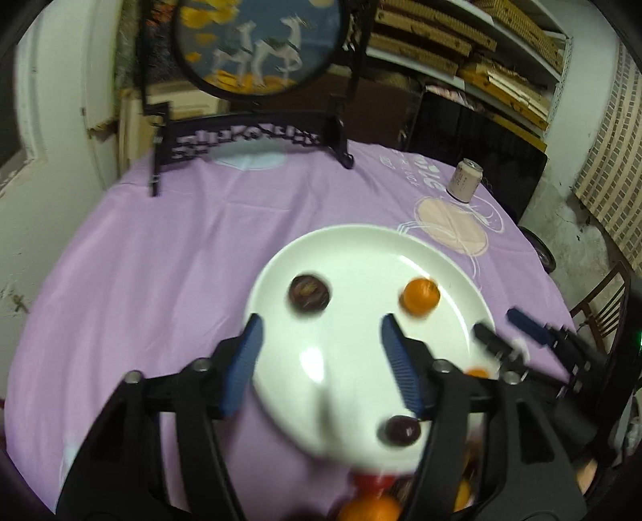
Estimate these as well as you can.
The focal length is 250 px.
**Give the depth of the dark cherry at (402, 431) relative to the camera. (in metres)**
Approx. 0.144 metres

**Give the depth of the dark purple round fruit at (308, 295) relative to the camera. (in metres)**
Approx. 0.217 metres

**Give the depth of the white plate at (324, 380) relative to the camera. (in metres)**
Approx. 0.185 metres

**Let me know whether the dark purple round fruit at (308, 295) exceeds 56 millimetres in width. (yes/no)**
No

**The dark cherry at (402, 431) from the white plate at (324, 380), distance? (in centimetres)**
Approx. 7.8 centimetres

